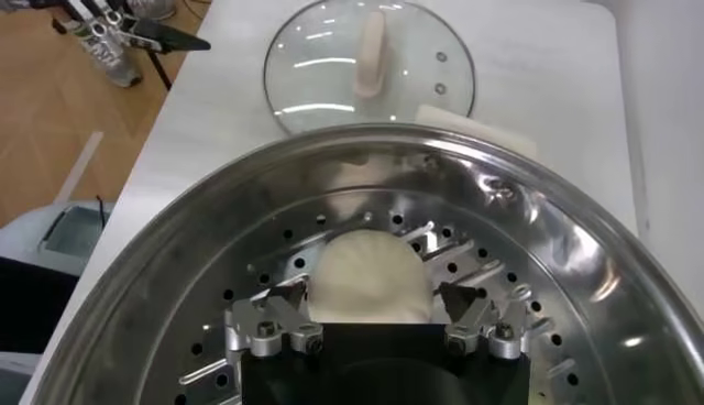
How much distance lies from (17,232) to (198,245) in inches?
41.66

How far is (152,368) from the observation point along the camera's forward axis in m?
0.21

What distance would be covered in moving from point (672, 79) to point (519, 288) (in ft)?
1.26

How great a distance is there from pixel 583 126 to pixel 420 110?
353 millimetres

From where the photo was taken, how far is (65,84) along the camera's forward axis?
141.1 centimetres

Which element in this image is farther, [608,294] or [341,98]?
[341,98]

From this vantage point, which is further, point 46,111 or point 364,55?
point 46,111

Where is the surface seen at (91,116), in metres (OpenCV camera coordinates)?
(-0.995, -0.341, 1.361)

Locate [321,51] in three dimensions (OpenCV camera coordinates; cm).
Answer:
(-4.8, -21.6, 50.6)

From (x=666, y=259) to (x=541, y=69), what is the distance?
28.9 centimetres

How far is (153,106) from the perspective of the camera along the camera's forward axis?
1.39 metres

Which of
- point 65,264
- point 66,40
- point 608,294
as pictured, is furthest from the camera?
point 66,40

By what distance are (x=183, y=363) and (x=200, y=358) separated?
10 millimetres

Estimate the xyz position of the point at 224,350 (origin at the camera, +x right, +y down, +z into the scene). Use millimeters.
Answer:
(-82, 89, 226)

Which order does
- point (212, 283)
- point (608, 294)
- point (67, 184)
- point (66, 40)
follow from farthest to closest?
point (66, 40) > point (67, 184) > point (212, 283) > point (608, 294)

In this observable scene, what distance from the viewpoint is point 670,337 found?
0.567 ft

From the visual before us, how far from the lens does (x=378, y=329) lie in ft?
0.53

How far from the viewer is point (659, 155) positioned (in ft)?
1.39

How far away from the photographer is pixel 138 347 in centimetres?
19.9

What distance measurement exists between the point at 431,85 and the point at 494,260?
31.7cm

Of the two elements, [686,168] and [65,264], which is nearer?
[686,168]

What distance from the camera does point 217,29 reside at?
0.52 meters

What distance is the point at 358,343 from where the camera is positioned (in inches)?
6.06
